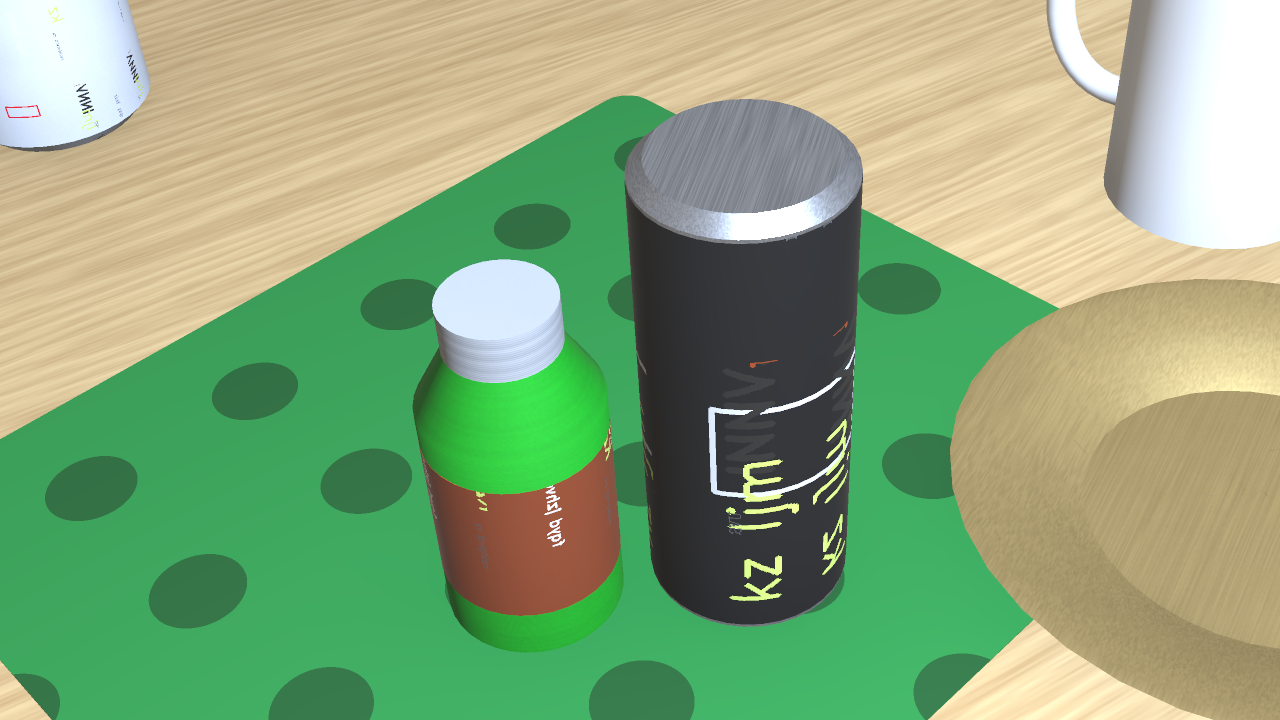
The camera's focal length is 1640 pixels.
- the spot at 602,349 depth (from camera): 52.1 cm
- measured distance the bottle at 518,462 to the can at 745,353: 6.1 cm
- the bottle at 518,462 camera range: 38.5 cm
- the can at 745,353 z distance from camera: 36.6 cm
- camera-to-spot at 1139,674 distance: 39.5 cm
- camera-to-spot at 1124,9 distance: 66.4 cm
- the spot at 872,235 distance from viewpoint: 55.9 cm
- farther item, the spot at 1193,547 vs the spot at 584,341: The spot at 584,341
